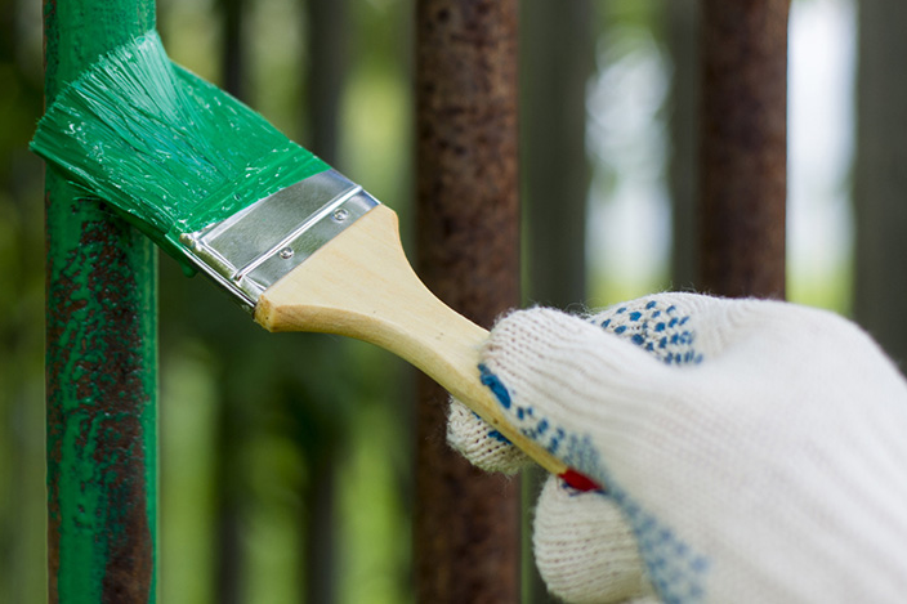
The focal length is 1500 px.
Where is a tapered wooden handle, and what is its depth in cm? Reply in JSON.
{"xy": [388, 316], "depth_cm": 42.8}
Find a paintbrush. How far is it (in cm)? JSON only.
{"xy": [259, 218], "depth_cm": 43.8}
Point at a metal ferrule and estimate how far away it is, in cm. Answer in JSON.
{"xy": [277, 235], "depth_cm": 43.7}
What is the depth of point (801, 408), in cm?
35.4
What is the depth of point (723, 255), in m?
0.574
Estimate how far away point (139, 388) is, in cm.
47.0
